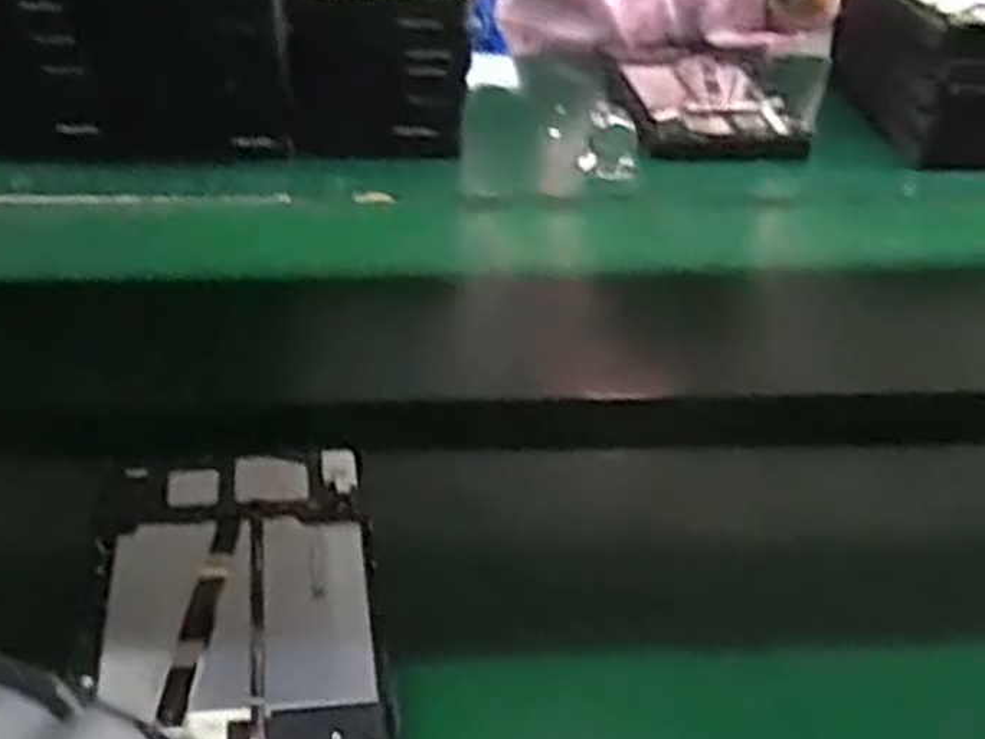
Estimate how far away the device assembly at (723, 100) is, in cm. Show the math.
Edges: (626, 113), (800, 112)
Real size ≈ 17.9 cm
Size in pixels = √((800 − 626)² + (113 − 112)²) = 174 px
Focal length ≈ 1150 px
Depth = focal length × real size ÷ size in pixels = 1150 × 17.9 ÷ 174 = 118.3 cm
